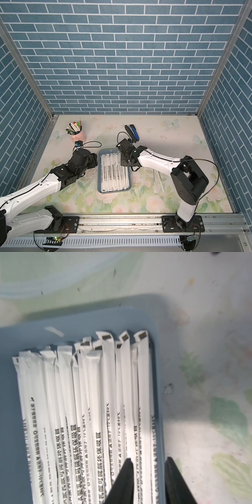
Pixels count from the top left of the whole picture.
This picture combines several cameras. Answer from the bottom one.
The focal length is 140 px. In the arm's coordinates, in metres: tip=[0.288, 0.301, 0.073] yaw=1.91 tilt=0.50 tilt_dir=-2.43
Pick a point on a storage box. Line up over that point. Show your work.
Storage box: at (0, 387)
Where the gripper would land: (155, 434)
Offset right in the image ≈ -0.169 m
Offset up in the image ≈ 0.044 m
Image right, in the arm's axes = (cos(yaw), sin(yaw)) = (cos(1.91), sin(1.91)) = (-0.333, 0.943)
Image up, in the arm's axes = (-sin(yaw), cos(yaw)) = (-0.943, -0.333)
Move = offset right · image right + offset up · image up = -0.169 · (-0.333, 0.943) + 0.044 · (-0.943, -0.333) = (0.015, -0.174) m
New position = tip + move = (0.288, 0.301) + (0.015, -0.174) = (0.303, 0.127) m
Distance to move = √(0.015² + (-0.174)²) = 0.175 m
Already lined up (within 0.02 m)? 0.175 ≥ 0.02, so no
